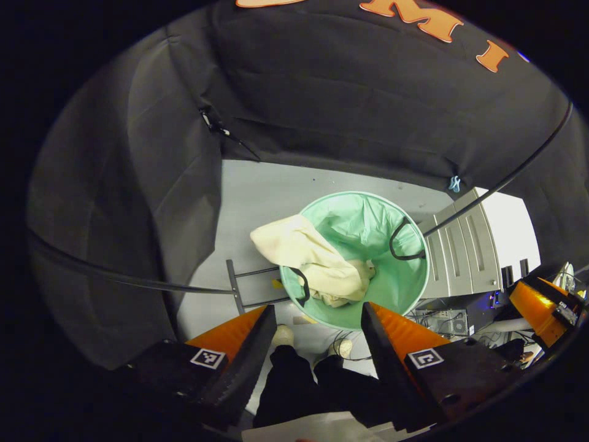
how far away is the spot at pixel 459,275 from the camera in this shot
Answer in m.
It's 0.482 meters away.
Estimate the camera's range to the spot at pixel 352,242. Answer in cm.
That's 73.7 centimeters.
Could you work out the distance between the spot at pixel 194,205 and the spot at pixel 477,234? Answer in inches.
It comes to 45.9 inches.
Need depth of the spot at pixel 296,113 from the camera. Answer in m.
Somewhere near 0.751 meters.
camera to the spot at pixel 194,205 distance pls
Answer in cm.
Maybe 86.4 centimeters.
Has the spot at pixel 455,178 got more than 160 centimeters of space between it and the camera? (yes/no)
No.
